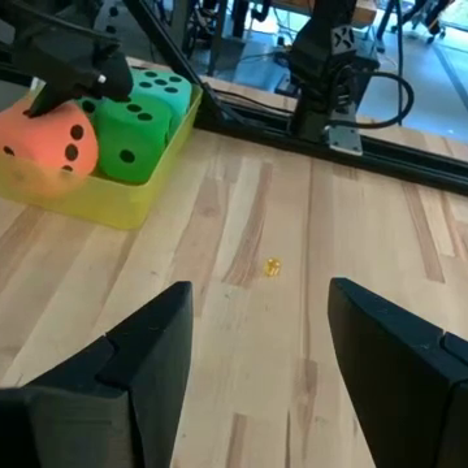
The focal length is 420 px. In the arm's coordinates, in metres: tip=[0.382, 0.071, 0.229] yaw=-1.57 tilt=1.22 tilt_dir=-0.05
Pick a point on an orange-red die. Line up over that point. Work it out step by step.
Orange-red die: at (50, 138)
Spot straight below the gripper: below the image
Error right in the image ≈ -0.168 m
Error up in the image ≈ 0.296 m
Image right, in the arm's axes = (cos(yaw), sin(yaw)) = (cos(-1.57), sin(-1.57)) = (0.001, -1.000)
Image up, in the arm's axes = (-sin(yaw), cos(yaw)) = (1.000, 0.001)
Move = error right * image right + error up * image up = -0.168 * (0.001, -1.000) + 0.296 * (1.000, 0.001) = (0.296, 0.168) m
Goal = tip + move = (0.382, 0.071) + (0.296, 0.168) = (0.678, 0.239) m
Distance to move = sqrt(0.296^2 + 0.168^2) = 0.340 m
Lined up before the move (within 0.02 m)? 0.340 >= 0.02, so no
